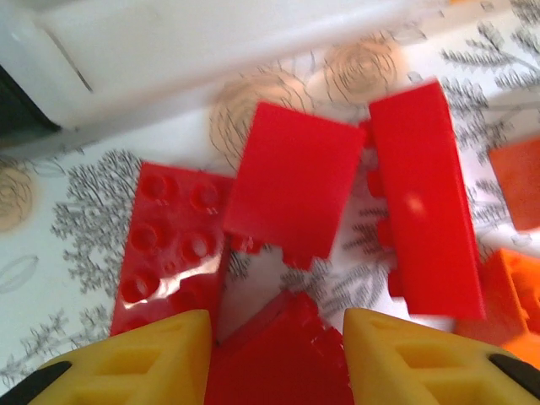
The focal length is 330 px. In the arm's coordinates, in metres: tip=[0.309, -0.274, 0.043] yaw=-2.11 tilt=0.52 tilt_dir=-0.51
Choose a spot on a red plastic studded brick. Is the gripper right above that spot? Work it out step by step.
Red plastic studded brick: at (173, 245)
Spot straight below the gripper: (279, 323)
Offset right in the picture: about -0.032 m
Offset up in the picture: about 0.023 m
Picture right, in the arm's axes = (cos(yaw), sin(yaw)) = (cos(-2.11), sin(-2.11)) = (-0.513, -0.858)
Picture up, in the arm's axes = (-sin(yaw), cos(yaw)) = (0.858, -0.513)
Move = offset right * picture right + offset up * picture up = -0.032 * (-0.513, -0.858) + 0.023 * (0.858, -0.513) = (0.036, 0.016) m
Goal = tip + move = (0.309, -0.274) + (0.036, 0.016) = (0.345, -0.258) m
Distance to move = sqrt(0.036^2 + 0.016^2) = 0.039 m
Lined up (within 0.02 m)? 0.039 >= 0.02, so no
